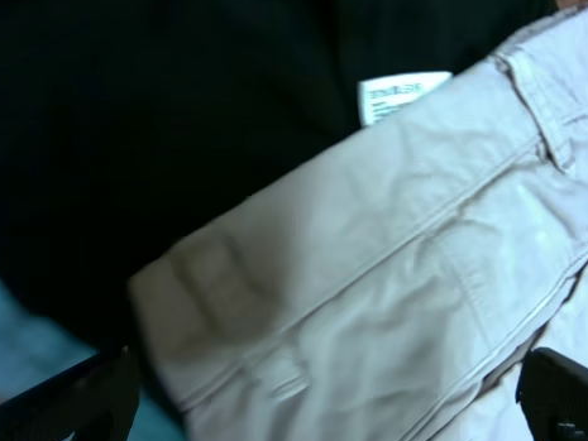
Q: Which half of the frame is the worse place to drop a tool that must not touch the part of the black garment at pixel (128, 106), left or right?
A: left
Q: Suppose the picture is rotated 270 degrees clockwise. Is the black garment at pixel (128, 106) then in the top or bottom half?
A: bottom
Q: Is the fabric at pixel (465, 233) more or less of a hazard to an arm working on the left side of the view than to one on the right?
A: less
Q: If the photo were flipped vertically, which side would the fabric at pixel (465, 233) be on, left or right?
A: right
